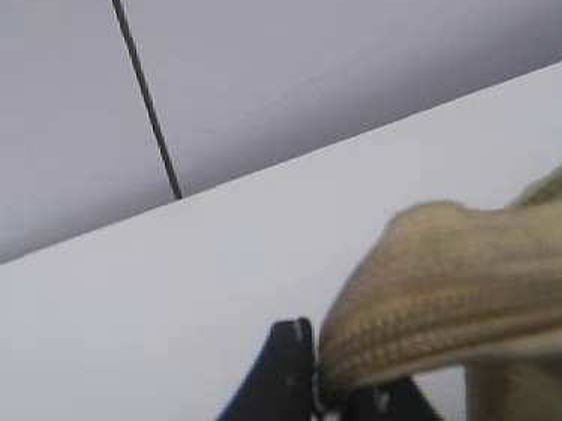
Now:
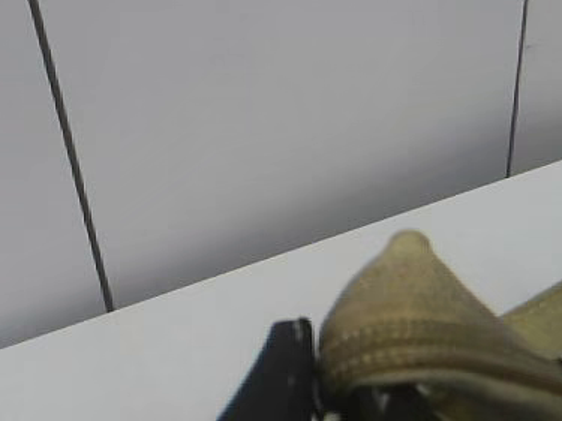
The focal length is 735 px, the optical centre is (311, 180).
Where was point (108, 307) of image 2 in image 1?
[176, 194]
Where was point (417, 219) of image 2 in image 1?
[487, 98]
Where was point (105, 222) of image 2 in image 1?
[166, 112]
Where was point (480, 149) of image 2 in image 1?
[553, 22]
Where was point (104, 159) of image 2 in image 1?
[160, 46]
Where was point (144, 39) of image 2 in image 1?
out of view
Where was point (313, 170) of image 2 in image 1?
[376, 51]
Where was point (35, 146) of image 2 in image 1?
[90, 33]
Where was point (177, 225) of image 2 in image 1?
[238, 114]
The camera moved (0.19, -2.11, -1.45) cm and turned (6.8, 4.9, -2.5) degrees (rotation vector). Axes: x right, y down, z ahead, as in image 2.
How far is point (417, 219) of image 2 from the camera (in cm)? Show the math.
Match in image 1: (487, 98)
Lens distortion: small
With the camera's turn undone = (487, 98) rotated by (-6.8, -4.9, 2.5) degrees = (422, 192)
Shift in y = 192 - 219 = -27 px
Pixels from centre = 192 - 180 = 12 px
Depth = (focal length * move down - pixels from centre * move ahead) / shift = (735 * (-2.11) - 12 * (-1.45)) / (-27) = (-1550.85 - (-17.4)) / (-27) = -1533.45 / (-27) = 56.8 cm
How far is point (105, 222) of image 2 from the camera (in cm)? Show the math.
Match in image 1: (166, 112)
Lens distortion: small
With the camera's turn undone = (166, 112) rotated by (-6.8, -4.9, 2.5) degrees = (101, 191)
Shift in y = 191 - 222 = -31 px
Pixels from centre = 191 - 180 = 11 px
Depth = (focal length * move down - pixels from centre * move ahead) / shift = (735 * (-2.11) - 11 * (-1.45)) / (-31) = (-1550.85 - (-15.95)) / (-31) = -1534.9 / (-31) = 49.5 cm
